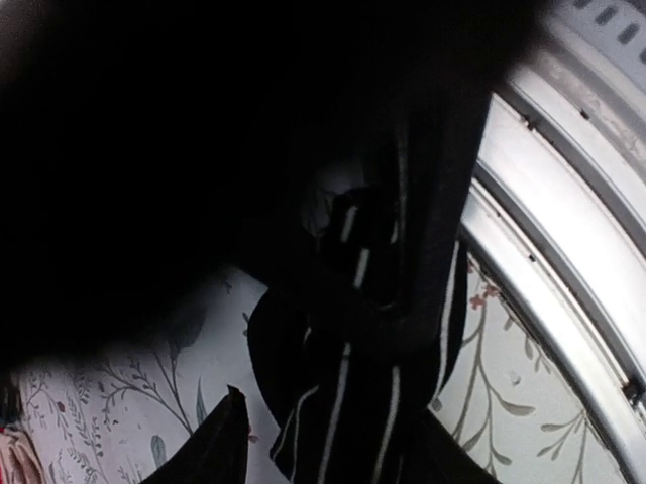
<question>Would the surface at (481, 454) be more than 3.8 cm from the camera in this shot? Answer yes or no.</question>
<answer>Yes.</answer>
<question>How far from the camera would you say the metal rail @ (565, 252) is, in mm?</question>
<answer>84 mm.</answer>
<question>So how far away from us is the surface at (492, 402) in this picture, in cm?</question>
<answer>8.6 cm.</answer>
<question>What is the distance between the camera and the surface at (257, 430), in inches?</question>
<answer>4.4 in.</answer>
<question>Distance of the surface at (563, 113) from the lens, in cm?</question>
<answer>8.8 cm.</answer>
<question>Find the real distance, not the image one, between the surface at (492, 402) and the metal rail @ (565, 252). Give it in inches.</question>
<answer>2.0 in.</answer>
